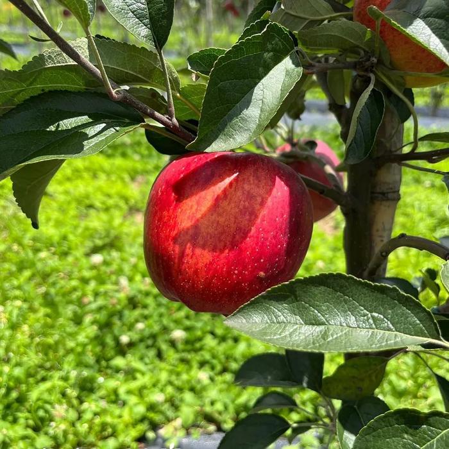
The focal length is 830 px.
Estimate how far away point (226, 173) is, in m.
0.403
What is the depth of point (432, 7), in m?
0.360
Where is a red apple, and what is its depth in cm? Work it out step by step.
Pixel: (224, 229)
Opposite edges: (147, 267), (305, 186)
Apparent size = sqrt((305 - 147)**2 + (267 - 186)**2) = 178 px
Actual size ~ 8.6 cm
Depth = focal length * actual size / apparent size = 830 * 8.6 / 178 = 40.1 cm
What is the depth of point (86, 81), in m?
0.385
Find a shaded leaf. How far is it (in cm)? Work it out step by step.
Pixel: (335, 315)
Opposite edges: (227, 317), (433, 319)
Apparent size = sqrt((433 - 227)**2 + (319 - 317)**2) = 206 px
Actual size ~ 8.3 cm
Depth = focal length * actual size / apparent size = 830 * 8.3 / 206 = 33.4 cm
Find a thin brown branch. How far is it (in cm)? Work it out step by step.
Pixel: (327, 191)
Opposite edges: (299, 175), (349, 203)
Apparent size = sqrt((349 - 299)**2 + (203 - 175)**2) = 57 px
Actual size ~ 3.2 cm
Depth = focal length * actual size / apparent size = 830 * 3.2 / 57 = 46.6 cm
